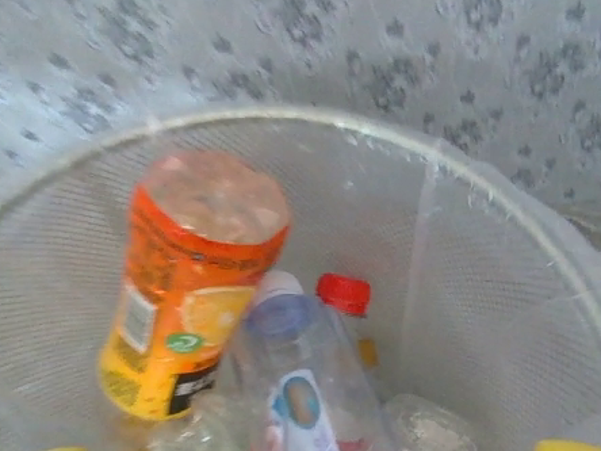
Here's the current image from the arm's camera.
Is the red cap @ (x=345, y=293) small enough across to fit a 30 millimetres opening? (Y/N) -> Y
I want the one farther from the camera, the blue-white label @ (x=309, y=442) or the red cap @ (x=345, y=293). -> The red cap, I'd say.
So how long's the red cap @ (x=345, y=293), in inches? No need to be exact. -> That's around 1 inch.
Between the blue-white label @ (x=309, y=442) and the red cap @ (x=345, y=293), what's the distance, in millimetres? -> Best guess: 83 millimetres.
